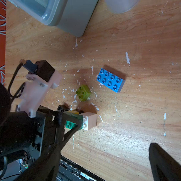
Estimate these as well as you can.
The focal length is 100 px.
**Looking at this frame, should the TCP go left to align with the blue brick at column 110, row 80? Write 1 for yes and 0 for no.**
0

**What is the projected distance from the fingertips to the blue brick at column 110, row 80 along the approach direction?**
About 16 centimeters.

